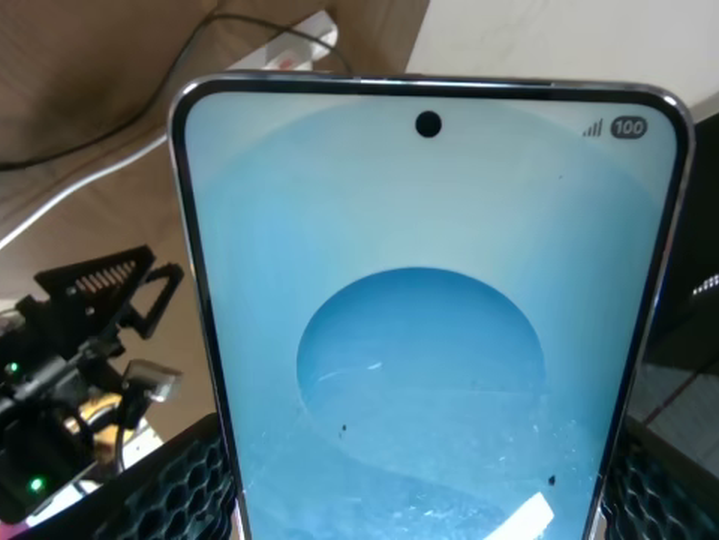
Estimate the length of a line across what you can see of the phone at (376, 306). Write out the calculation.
Real size ≈ 7.0 cm
Opposite edges: (201, 306), (652, 306)
Size in the image = 652 − 201 = 451 px
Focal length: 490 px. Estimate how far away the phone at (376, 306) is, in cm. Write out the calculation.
Distance from the camera = focal length × real size ÷ size in the image = 490 × 7.0 ÷ 451 = 7.6 cm
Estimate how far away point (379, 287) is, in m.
0.07
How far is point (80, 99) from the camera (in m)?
0.45
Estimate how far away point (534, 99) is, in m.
0.07
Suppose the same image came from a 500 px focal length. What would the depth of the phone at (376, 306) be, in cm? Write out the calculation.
Distance from the camera = focal length × real size ÷ size in the image = 500 × 7.0 ÷ 451 = 7.8 cm
